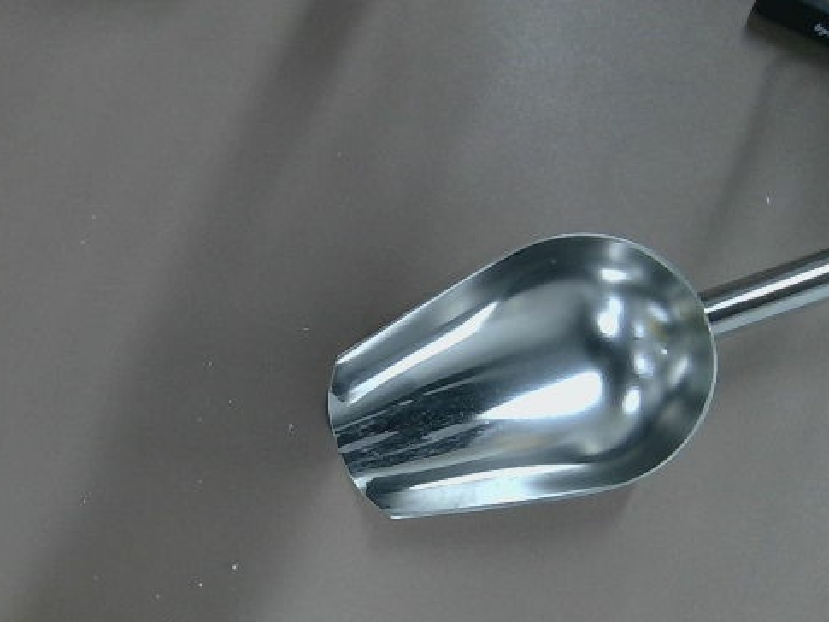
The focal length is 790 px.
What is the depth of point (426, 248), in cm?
33.9
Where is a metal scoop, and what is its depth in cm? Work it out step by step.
Pixel: (552, 376)
Edges: (594, 237), (629, 480)
Apparent size = √((629 − 594)² + (480 − 237)²) = 246 px
Physical size ≈ 9.2 cm
Distance from the camera = focal length × physical size / apparent size = 790 × 9.2 / 246 = 29.5 cm
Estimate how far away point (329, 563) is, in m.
0.33
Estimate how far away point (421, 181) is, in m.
0.34
